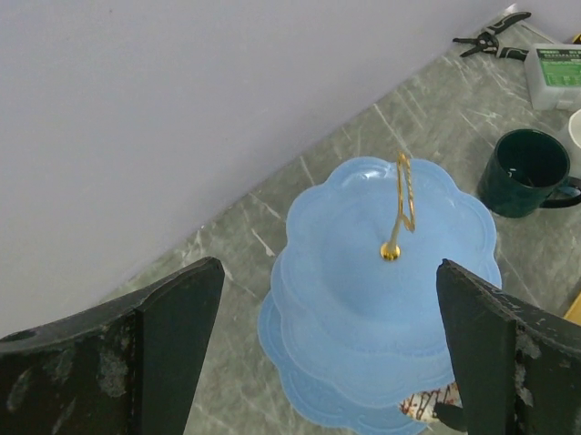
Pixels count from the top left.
teleop check: sideways distance from claw to the dark-green mug?
A. 20.3 centimeters right B. 20.3 centimeters left
A
How far forward is the dark-green mug, measured from the fingertips along where the gripper points?
A. 24.7 centimeters B. 11.7 centimeters
A
